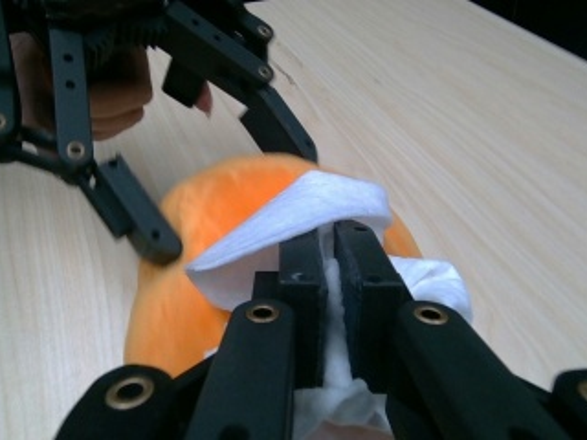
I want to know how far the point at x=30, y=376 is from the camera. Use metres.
Depth: 0.188m.
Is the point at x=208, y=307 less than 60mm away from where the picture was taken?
no
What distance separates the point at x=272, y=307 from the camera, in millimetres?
It's about 71mm away.
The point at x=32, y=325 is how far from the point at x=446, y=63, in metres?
My estimate is 0.443m.
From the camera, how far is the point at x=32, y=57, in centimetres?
Approximately 14.5cm.
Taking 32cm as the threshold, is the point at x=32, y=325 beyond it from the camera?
no
